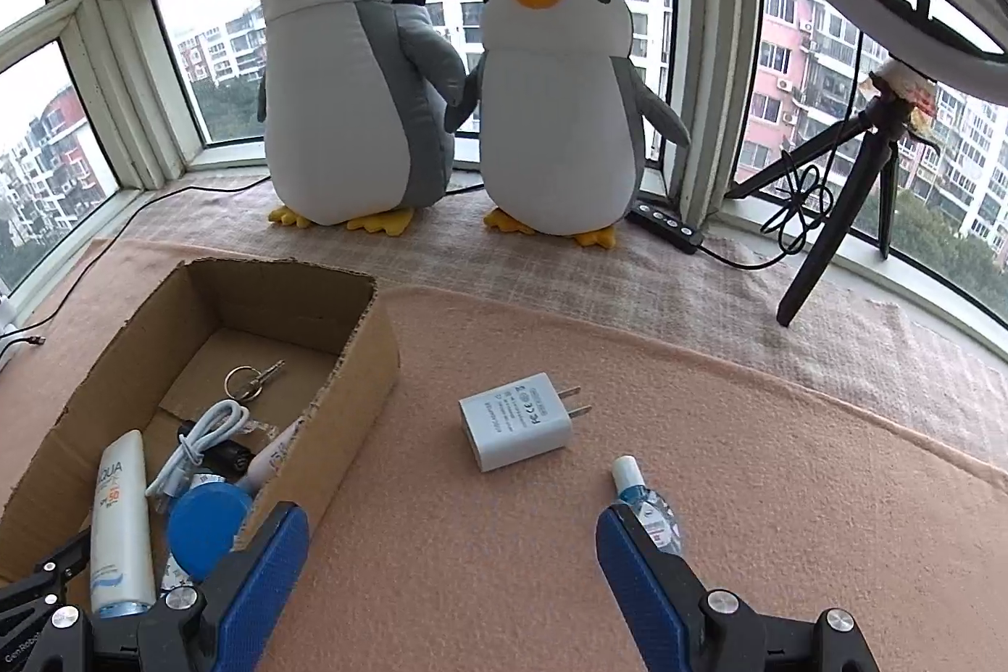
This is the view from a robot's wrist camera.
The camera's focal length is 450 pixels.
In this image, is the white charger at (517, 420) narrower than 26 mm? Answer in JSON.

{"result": false}

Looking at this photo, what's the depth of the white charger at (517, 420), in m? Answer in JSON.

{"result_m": 0.206}

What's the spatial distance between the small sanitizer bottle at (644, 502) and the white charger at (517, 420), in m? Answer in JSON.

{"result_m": 0.070}

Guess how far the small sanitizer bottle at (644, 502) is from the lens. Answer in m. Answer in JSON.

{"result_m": 0.181}

